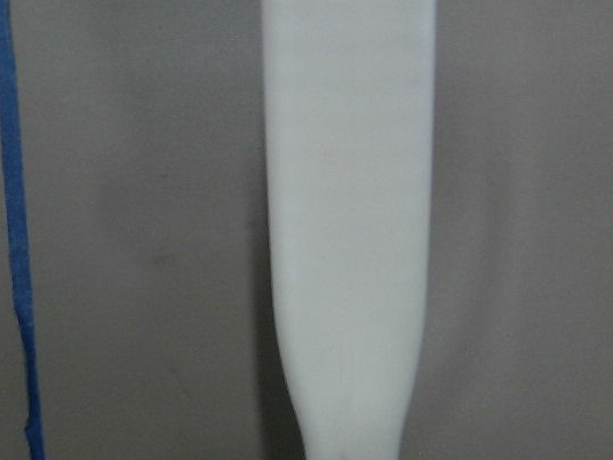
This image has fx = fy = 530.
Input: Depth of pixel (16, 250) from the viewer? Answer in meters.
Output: 0.263
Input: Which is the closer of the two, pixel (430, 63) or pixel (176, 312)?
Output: pixel (430, 63)
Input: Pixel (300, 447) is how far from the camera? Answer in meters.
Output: 0.277
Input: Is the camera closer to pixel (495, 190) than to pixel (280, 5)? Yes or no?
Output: no
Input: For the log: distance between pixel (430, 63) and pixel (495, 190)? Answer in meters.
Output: 0.172
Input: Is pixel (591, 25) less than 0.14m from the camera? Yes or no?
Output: no
